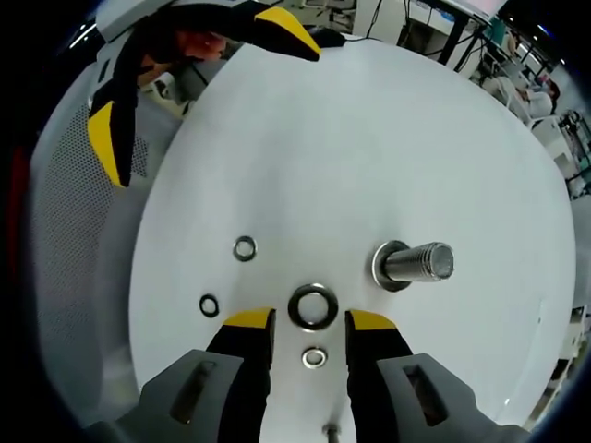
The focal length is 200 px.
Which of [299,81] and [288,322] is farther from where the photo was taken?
[299,81]

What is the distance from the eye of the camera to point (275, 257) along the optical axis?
139 mm

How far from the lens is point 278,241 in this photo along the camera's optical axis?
0.142 m

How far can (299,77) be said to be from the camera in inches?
7.39

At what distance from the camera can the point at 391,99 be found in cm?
17.8

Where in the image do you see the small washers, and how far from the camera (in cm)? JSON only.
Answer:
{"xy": [244, 247], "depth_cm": 14.2}

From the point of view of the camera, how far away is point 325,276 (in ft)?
0.446

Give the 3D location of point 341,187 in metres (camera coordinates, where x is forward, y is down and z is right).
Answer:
(0.151, -0.030, 0.030)

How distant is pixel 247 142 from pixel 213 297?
13.7cm

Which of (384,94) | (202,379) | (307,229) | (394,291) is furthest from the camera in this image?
(384,94)

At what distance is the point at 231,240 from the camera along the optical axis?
14.3 centimetres

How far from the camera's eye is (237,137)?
0.545 feet

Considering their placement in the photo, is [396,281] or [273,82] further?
[273,82]

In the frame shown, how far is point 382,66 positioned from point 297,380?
1.249 ft

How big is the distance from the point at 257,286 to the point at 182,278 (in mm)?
67

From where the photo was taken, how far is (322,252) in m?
0.140

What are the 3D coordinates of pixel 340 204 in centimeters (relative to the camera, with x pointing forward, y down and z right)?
(14.8, -1.6, 2.9)

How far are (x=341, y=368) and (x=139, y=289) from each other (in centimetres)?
19.3
